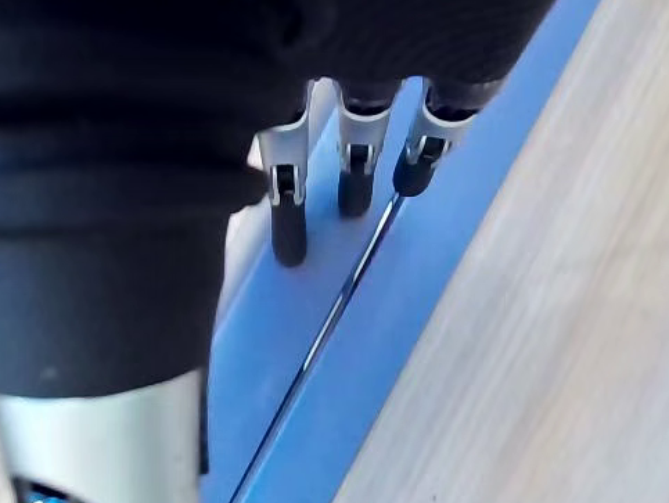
Which one is deeper in the image, the spot at pixel 0,376 or the spot at pixel 330,415?

the spot at pixel 330,415

camera to the blue folder at 417,261 distance pls

8.0 inches

Need depth of the spot at pixel 147,182 from the camera.

2.0 inches

The spot at pixel 363,153 closer than 2.7 inches to the lens?

nope

Is it the case that the spot at pixel 542,251 lies farther from the camera than the spot at pixel 225,226?

yep

From the camera, how far is the spot at pixel 340,356?

7.5 inches

Roughly how far is the spot at pixel 225,226 from the blue folder at 417,261 in the actual scene?

5.9 inches

